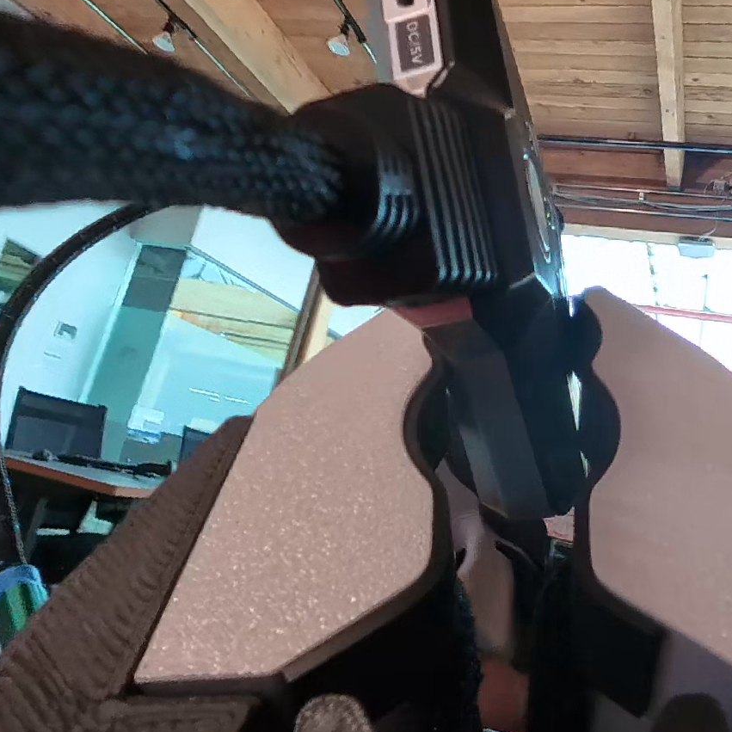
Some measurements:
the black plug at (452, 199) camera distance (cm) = 9
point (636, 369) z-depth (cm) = 10
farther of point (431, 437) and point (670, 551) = point (431, 437)
